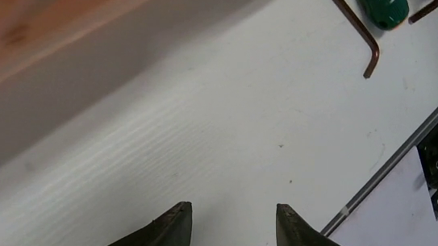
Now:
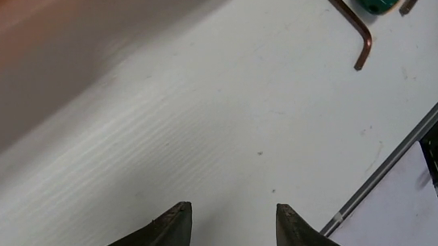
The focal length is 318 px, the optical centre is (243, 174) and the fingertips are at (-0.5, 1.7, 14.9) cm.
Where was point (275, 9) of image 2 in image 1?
[300, 18]
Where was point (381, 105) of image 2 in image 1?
[385, 111]
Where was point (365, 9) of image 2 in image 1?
[375, 24]
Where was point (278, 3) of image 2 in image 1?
[303, 14]
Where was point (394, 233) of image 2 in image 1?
[392, 231]
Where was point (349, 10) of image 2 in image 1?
[362, 24]
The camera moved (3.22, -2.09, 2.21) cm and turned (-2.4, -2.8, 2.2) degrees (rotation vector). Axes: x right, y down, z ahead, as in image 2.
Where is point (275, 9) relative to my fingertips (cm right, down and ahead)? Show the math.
Match in image 1: (300, 18)
Lens distortion: small
Without the rotation = (300, 18) rotated by (2.4, 2.8, -2.2) degrees = (311, -3)
Parallax in x = 311 - 275 = 36 px
Pixels from centre = 311 - 243 = 68 px
Depth = (focal length * move right - pixels from centre * move ahead) / parallax = (318 * 3.22 - 68 * 2.21) / 36 = (1023.96 - 150.28) / 36 = 873.68 / 36 = 24.3 cm
Right of the camera = (x - centre x) * depth / focal length = (275 - 243) * 24.3 / 318 = 2.4 cm
Down from the camera = (y - centre y) * depth / focal length = (9 - 174) * 24.3 / 318 = -12.6 cm
From the fingertips = (right, down, depth) - fingertips = (2.4, -12.6, 24.3) - (-0.5, 1.7, 14.9) = (2.9, -14.3, 9.4) cm
Between the fingers? no
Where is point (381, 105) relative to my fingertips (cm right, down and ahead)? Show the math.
Match in image 1: (385, 111)
Lens distortion: small
Without the rotation = (385, 111) rotated by (2.4, 2.8, -2.2) degrees = (403, 89)
Parallax in x = 403 - 381 = 22 px
Pixels from centre = 403 - 243 = 160 px
Depth = (focal length * move right - pixels from centre * move ahead) / parallax = (318 * 3.22 - 160 * 2.21) / 22 = (1023.96 - 353.6) / 22 = 670.36 / 22 = 30.5 cm
Right of the camera: about 13.4 cm
Down from the camera: about -6.7 cm
From the fingertips = (right, down, depth) - fingertips = (13.4, -6.7, 30.5) - (-0.5, 1.7, 14.9) = (13.9, -8.4, 15.6) cm
Between the fingers? no
